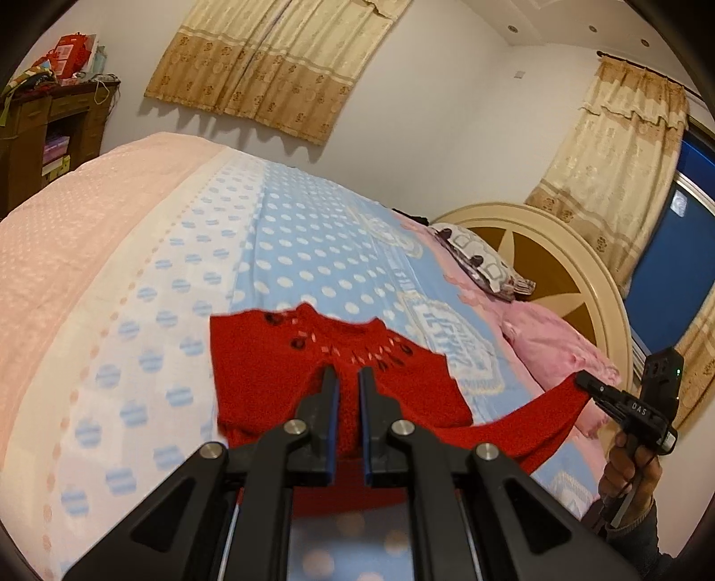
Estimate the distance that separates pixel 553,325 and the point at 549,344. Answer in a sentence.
They're about 3.3 in apart.
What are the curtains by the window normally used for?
They are used to block light and give privacy.
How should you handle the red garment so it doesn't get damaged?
Grip it gently and avoid overstretching it.
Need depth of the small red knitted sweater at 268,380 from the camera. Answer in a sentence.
It's 11.7 in away.
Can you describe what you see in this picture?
A red garment with dark decorations around the neck lies on a bed with a blue, white and pink patterned cover, with one sleeve held up by a black gripper, and there are pillows, a rounded headboard, curtains and a wooden desk around it.
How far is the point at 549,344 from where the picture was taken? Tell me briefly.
Looks like 28.3 in.
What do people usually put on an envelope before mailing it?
A postage stamp
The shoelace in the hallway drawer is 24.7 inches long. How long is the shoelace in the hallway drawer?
24.7 inches
